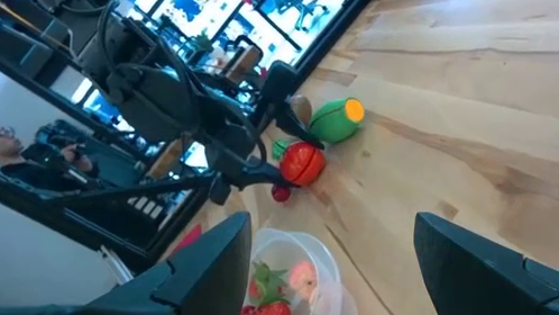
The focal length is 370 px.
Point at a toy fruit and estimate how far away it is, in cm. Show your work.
Location: (303, 159)
Edges: (283, 154), (319, 173)
Size in pixels = √((319 − 283)² + (173 − 154)²) = 41 px
Real size ≈ 4.9 cm
Depth = focal length × real size ÷ size in pixels = 370 × 4.9 ÷ 41 = 44.2 cm
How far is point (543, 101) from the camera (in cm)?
26.5
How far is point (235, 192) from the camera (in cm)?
64.5
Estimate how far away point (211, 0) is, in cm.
386.1
